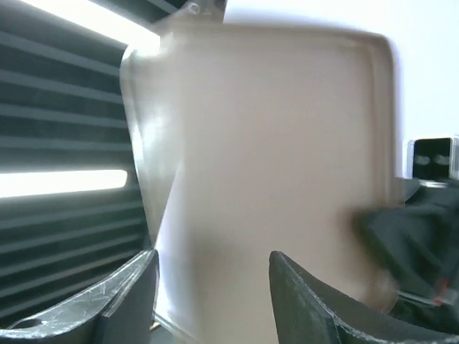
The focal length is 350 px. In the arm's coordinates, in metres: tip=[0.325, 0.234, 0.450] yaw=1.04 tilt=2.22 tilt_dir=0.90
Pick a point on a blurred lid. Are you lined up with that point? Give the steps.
Blurred lid: at (280, 177)
Going straight down, the gripper lands at: (213, 259)
Error right in the image: about 0.056 m
Error up in the image: about -0.009 m (as if seen from straight overhead; perspective puts the point's pixel above the landing spot)
Image right, in the arm's axes = (cos(yaw), sin(yaw)) = (cos(1.04), sin(1.04)) = (0.506, 0.862)
Image up, in the arm's axes = (-sin(yaw), cos(yaw)) = (-0.862, 0.506)
Move = error right * image right + error up * image up = 0.056 * (0.506, 0.862) + (-0.009) * (-0.862, 0.506) = (0.036, 0.044) m
Goal = tip + move = (0.325, 0.234) + (0.036, 0.044) = (0.361, 0.278) m
Distance to move = sqrt(0.036^2 + 0.044^2) = 0.057 m
Lined up (within 0.02 m)? 0.057 >= 0.02, so no
